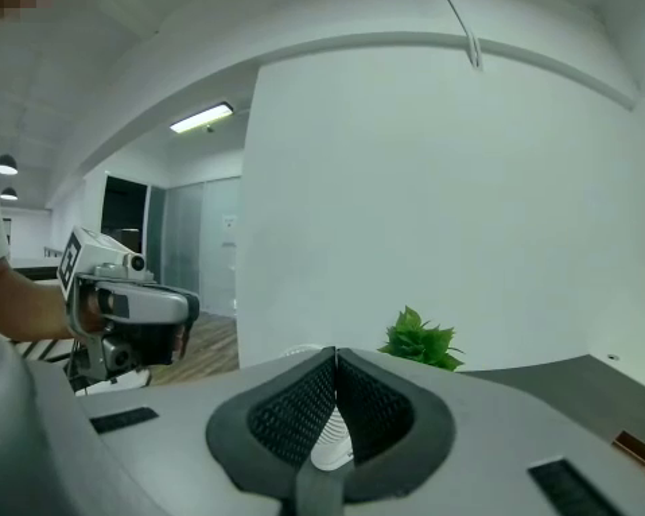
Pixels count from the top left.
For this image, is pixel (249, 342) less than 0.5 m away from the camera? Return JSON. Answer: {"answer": false}
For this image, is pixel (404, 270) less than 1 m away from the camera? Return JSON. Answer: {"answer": true}
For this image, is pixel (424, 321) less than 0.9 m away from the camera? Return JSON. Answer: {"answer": true}
